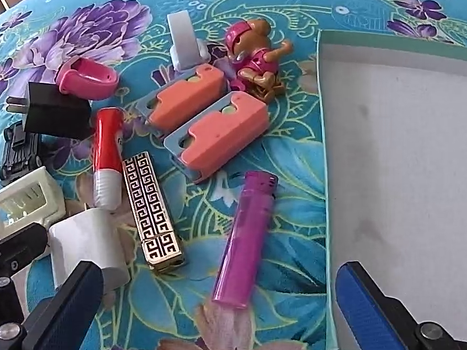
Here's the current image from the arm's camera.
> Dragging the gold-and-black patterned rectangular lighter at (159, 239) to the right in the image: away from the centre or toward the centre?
toward the centre
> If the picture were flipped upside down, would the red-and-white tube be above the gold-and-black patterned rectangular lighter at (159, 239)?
no
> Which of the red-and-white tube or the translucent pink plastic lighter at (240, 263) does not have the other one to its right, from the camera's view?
the translucent pink plastic lighter
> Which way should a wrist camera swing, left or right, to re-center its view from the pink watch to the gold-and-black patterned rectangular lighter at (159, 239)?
right
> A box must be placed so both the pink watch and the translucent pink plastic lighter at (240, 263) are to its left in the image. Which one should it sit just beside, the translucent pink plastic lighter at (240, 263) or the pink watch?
the translucent pink plastic lighter
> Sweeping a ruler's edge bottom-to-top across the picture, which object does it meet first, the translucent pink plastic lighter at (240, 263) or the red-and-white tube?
the translucent pink plastic lighter
